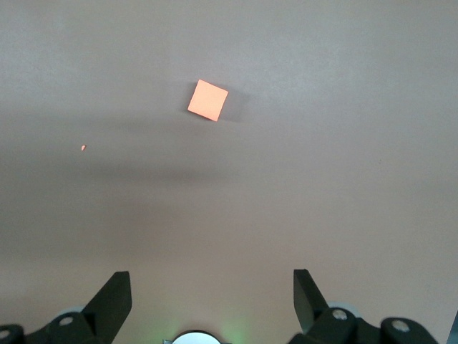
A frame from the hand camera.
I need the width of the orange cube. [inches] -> 2.3
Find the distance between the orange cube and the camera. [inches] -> 20.5
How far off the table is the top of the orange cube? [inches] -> 2.5
